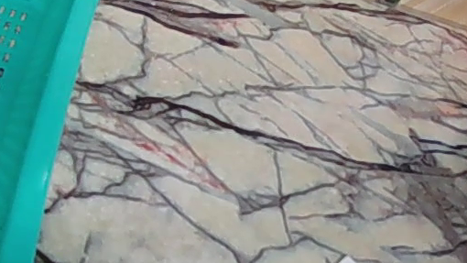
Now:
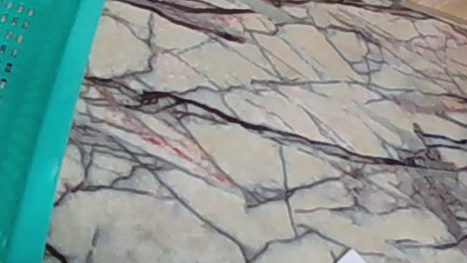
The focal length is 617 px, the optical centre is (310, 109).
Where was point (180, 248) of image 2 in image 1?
[174, 256]
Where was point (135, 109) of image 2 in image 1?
[127, 115]
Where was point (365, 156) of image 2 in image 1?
[360, 162]
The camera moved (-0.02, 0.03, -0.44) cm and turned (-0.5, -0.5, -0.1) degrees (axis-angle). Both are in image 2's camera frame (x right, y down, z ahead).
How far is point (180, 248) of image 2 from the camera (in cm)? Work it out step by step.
Same point in image 1: (174, 256)
Lens distortion: too large to triangulate
Estimated depth: about 35.6 cm
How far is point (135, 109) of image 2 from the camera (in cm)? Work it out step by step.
Same point in image 1: (127, 115)
Lens distortion: too large to triangulate
Estimated depth: about 40.9 cm
